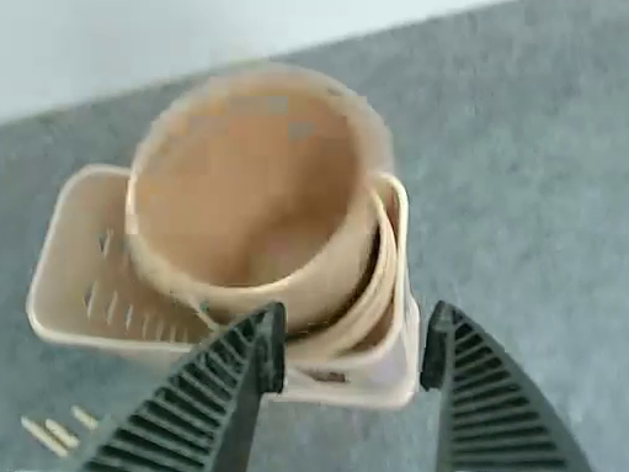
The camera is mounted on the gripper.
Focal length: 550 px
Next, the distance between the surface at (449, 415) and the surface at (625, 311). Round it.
28 cm
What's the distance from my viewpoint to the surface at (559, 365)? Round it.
32 cm
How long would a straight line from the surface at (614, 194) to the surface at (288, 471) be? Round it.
26 cm
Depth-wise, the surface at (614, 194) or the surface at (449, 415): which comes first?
The surface at (449, 415)
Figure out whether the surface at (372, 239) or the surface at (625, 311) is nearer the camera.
The surface at (372, 239)
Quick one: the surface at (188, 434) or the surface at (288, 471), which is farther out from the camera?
The surface at (288, 471)
